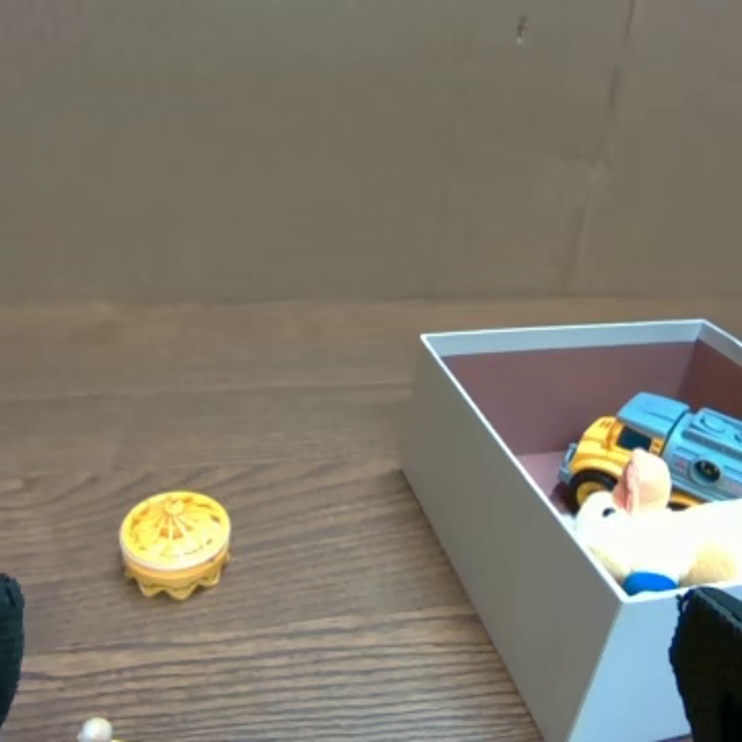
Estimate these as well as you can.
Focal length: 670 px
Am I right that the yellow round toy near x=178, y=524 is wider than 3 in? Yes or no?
No

